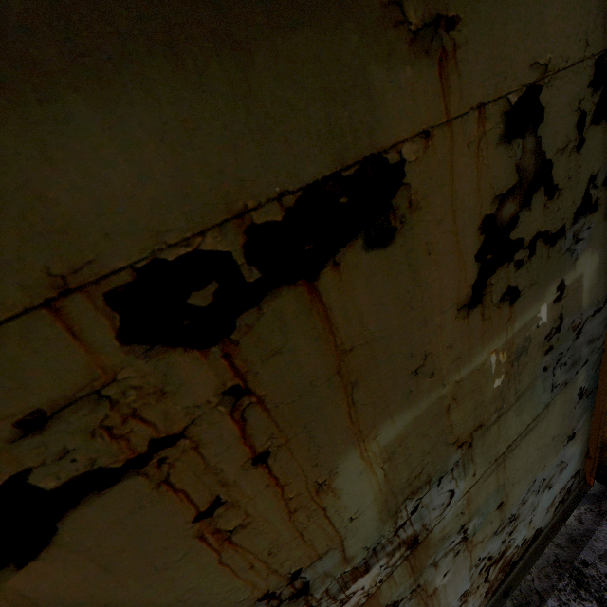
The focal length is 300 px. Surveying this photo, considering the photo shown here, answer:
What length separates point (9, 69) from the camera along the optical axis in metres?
0.41

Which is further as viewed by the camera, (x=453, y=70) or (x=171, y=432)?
(x=453, y=70)

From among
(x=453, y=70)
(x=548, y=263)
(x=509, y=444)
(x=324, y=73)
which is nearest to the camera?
(x=324, y=73)

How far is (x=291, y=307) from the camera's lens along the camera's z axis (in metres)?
0.73

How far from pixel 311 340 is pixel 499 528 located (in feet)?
6.86

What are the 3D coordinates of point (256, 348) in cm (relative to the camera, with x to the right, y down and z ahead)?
(-11, 11, 71)

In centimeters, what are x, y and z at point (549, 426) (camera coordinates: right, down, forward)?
(150, 75, 185)

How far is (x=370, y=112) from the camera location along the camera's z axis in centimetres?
69

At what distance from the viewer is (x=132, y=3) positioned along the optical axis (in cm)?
45

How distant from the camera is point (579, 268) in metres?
1.46

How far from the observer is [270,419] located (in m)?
0.79

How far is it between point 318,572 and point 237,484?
59cm

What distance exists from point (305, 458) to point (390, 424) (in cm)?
33

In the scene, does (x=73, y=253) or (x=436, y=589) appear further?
(x=436, y=589)

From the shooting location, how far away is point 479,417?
1361 millimetres

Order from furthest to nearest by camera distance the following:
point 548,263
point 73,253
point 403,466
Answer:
1. point 548,263
2. point 403,466
3. point 73,253

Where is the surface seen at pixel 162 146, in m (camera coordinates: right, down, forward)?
(-0.24, -0.27, 0.52)

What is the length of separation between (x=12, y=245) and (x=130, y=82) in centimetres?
31

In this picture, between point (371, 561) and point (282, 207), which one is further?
point (371, 561)

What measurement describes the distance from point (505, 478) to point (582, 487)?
5.36ft

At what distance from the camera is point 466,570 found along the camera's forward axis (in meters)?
1.80

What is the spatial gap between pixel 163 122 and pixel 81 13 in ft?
0.51

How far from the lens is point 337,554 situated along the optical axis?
3.59 ft
